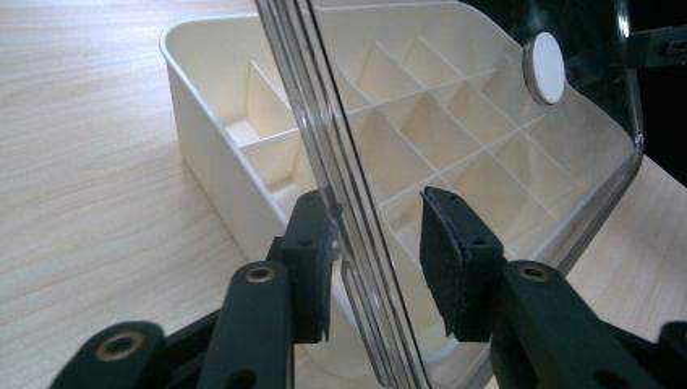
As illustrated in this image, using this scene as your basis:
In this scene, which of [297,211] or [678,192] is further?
[678,192]

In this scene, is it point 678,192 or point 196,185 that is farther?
point 678,192

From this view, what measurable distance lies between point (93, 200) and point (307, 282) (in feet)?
0.569

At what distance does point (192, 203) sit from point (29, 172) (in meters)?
0.083

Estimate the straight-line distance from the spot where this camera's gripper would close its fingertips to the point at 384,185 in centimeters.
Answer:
14.0

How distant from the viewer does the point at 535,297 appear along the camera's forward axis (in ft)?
0.203

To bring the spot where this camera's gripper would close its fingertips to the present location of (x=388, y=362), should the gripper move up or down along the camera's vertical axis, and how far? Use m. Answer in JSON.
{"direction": "down", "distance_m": 0.034}

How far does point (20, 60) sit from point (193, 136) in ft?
0.483

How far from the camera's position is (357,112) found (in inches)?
9.06

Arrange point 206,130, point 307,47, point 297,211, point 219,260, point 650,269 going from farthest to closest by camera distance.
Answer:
1. point 650,269
2. point 219,260
3. point 206,130
4. point 297,211
5. point 307,47

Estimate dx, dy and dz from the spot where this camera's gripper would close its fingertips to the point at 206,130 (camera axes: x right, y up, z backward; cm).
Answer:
(-7.3, 3.7, -4.8)

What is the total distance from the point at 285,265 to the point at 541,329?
0.155 ft

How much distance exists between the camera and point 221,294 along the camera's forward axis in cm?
18.4

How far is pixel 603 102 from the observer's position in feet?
0.820

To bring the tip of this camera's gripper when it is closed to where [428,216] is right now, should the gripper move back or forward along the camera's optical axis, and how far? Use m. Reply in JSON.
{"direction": "back", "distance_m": 0.018}

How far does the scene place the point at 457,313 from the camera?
0.255 feet

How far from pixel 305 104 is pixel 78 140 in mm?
199

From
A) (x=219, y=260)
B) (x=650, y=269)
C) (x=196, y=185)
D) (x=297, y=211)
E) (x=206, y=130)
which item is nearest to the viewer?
(x=297, y=211)

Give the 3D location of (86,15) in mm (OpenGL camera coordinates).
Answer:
(-197, 137, -267)

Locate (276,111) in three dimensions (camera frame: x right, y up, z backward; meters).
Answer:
(-0.042, 0.052, -0.220)

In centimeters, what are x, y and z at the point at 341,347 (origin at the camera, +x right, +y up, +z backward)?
(-0.1, -6.1, -13.9)

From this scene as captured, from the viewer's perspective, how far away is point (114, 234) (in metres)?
0.183

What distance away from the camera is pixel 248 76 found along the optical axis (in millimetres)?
230

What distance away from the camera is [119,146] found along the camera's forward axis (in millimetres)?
213

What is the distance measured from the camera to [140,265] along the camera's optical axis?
0.586 ft

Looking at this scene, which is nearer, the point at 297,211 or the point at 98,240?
the point at 297,211

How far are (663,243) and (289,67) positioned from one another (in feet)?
1.434
